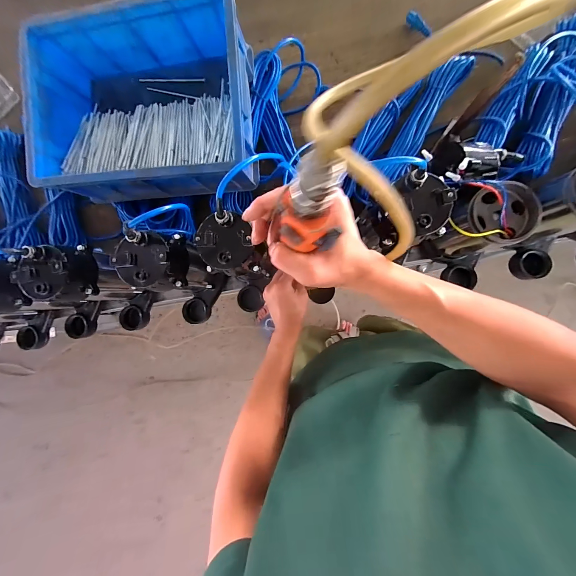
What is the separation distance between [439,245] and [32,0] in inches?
55.85

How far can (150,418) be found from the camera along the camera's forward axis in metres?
1.617

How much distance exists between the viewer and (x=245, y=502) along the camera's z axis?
0.326 meters

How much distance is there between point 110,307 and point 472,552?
731 millimetres

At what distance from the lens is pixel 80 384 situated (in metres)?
1.307

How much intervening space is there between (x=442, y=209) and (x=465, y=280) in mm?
246

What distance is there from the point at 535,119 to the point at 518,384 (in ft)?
1.850

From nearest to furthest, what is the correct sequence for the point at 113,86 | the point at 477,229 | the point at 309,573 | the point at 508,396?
1. the point at 309,573
2. the point at 508,396
3. the point at 477,229
4. the point at 113,86

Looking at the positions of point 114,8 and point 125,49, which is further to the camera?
point 125,49

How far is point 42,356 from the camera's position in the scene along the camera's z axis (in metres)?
1.407

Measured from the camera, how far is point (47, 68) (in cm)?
52.7

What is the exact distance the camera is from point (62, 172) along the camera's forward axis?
21.13 inches

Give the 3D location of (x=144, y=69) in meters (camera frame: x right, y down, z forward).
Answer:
(-0.324, -0.491, 0.603)

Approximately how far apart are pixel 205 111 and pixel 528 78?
0.623m

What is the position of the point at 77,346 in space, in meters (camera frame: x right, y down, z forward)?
(-1.145, 0.316, 1.497)

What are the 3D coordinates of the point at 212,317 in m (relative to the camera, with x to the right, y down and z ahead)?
(-0.392, 0.151, 1.448)

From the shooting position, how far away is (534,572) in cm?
16.8

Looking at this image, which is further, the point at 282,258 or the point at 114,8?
the point at 114,8

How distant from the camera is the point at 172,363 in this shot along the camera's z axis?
58.25 inches

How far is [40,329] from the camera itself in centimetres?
62.3

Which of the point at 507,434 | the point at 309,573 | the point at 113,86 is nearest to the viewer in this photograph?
the point at 309,573

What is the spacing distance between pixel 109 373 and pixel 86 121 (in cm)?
120.1

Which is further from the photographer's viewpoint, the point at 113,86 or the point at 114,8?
the point at 113,86
